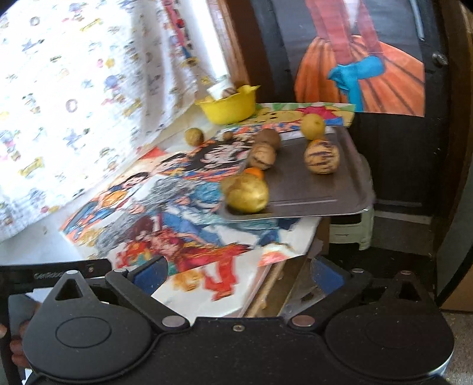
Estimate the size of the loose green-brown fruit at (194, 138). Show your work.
Actual size ≈ 5.5 cm
Opposite edges: (193, 127), (195, 147)
Apparent size = √((195 - 193)² + (147 - 127)²) = 20 px
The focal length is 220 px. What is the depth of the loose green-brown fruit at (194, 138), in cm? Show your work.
Distance = focal length × actual size / apparent size = 220 × 5.5 / 20 = 60.5 cm
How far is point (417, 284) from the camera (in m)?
0.064
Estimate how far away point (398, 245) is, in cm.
84.6
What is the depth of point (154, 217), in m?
0.328
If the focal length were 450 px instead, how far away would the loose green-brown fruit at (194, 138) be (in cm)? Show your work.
Distance = focal length × actual size / apparent size = 450 × 5.5 / 20 = 123.8 cm
